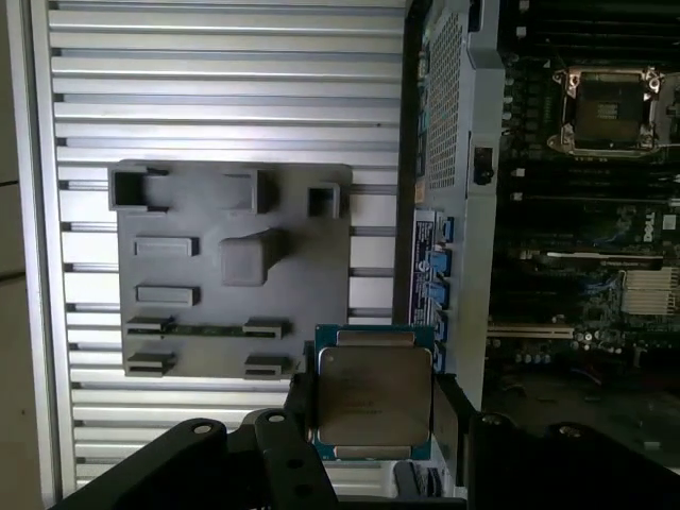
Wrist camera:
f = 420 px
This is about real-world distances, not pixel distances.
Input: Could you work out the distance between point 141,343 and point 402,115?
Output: ~32.5 centimeters.
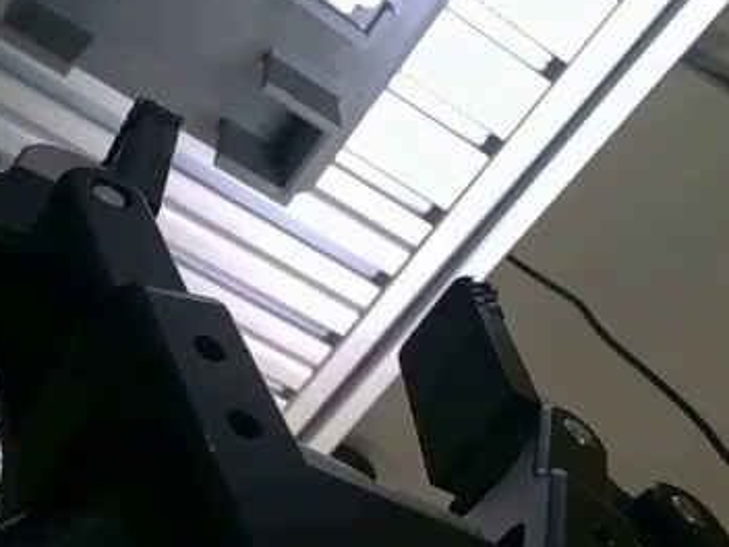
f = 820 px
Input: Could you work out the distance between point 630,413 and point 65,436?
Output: ~153.0 centimeters.
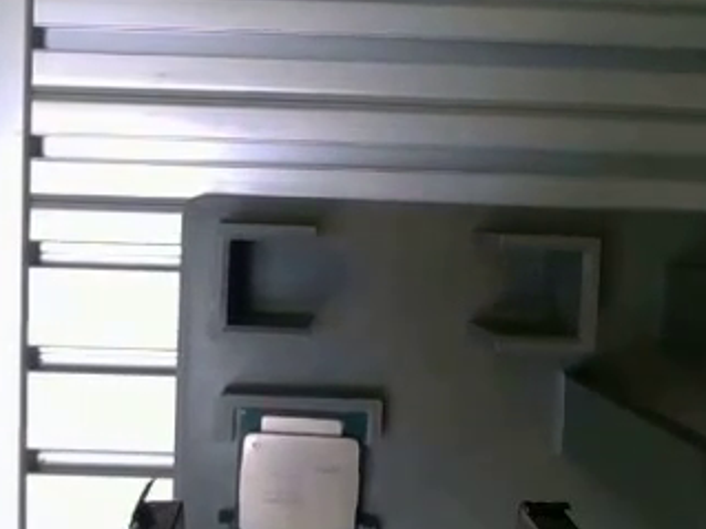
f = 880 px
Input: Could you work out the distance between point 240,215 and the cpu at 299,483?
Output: ~9.9 centimeters.
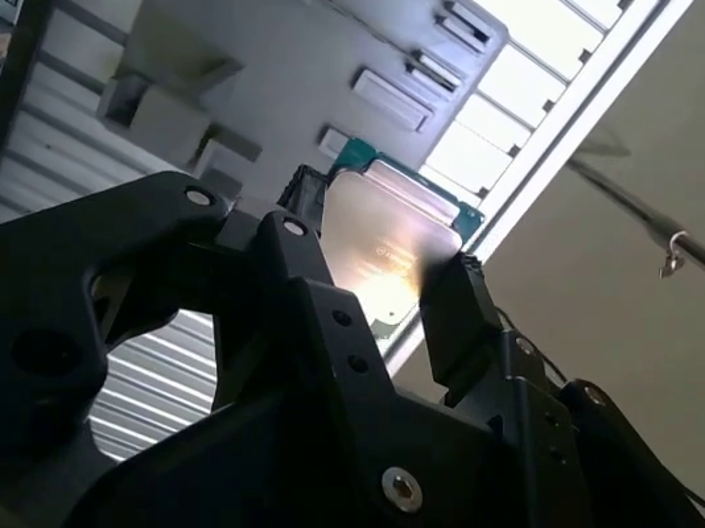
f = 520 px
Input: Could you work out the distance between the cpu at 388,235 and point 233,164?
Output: ~27.0 centimeters.
